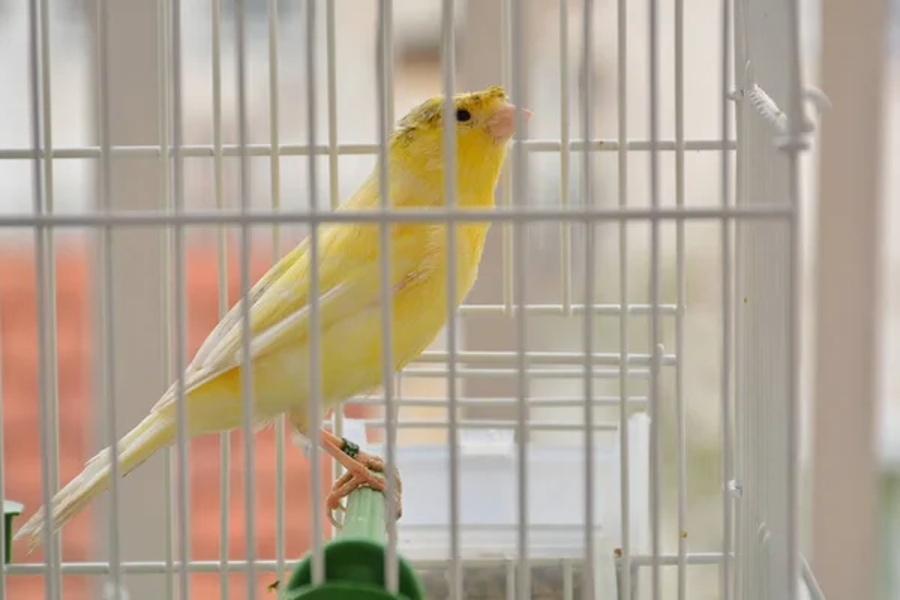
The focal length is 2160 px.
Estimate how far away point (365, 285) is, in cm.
41.4
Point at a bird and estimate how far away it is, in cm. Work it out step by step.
Position in the image: (335, 306)
Edges: (29, 549), (528, 113)
Span in pixels = √((528 - 29)² + (549 - 113)²) = 663 px
Real span ≈ 13.0 cm
Depth = focal length · real span / span in pixels = 2160 · 13.0 / 663 = 42.4 cm
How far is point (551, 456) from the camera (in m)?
0.472
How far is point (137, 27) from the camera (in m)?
0.584
